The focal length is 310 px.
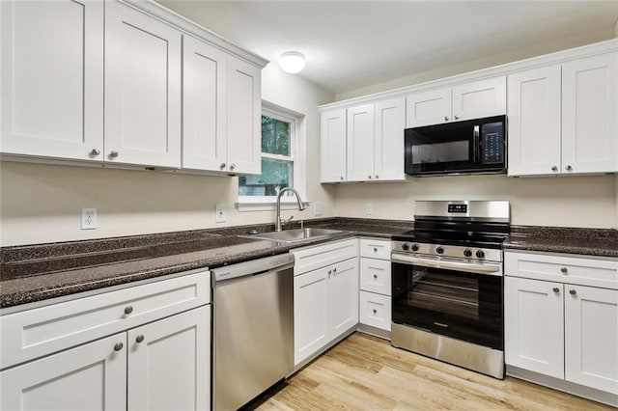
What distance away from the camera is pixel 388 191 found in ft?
10.9

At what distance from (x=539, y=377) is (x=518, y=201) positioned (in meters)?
1.33

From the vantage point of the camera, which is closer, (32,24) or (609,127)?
(32,24)

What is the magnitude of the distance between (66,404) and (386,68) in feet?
10.7

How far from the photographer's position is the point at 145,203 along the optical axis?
1.91m

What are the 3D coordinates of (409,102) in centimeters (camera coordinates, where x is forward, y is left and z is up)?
(283, -93, 95)

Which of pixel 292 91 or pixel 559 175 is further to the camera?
pixel 292 91

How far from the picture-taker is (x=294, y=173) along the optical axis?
3297 mm

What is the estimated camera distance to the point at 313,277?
225cm

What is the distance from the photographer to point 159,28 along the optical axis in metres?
1.68

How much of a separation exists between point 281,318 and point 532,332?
166cm

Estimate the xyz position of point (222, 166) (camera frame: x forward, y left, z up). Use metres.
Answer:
(2.04, 0.57, 0.26)

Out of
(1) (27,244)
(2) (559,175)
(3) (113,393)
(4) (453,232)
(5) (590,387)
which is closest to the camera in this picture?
(3) (113,393)

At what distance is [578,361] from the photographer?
1.91 meters

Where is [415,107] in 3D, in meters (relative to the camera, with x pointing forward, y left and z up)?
(2.80, -0.97, 0.89)

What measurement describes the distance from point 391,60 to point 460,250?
182cm

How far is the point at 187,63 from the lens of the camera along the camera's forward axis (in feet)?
5.97

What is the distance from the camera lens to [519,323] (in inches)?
82.0

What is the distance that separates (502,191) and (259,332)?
2.33m

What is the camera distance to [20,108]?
4.03ft

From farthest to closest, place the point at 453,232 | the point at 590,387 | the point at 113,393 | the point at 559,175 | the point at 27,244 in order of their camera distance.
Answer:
the point at 453,232 → the point at 559,175 → the point at 590,387 → the point at 27,244 → the point at 113,393

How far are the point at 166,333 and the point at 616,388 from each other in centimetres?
252
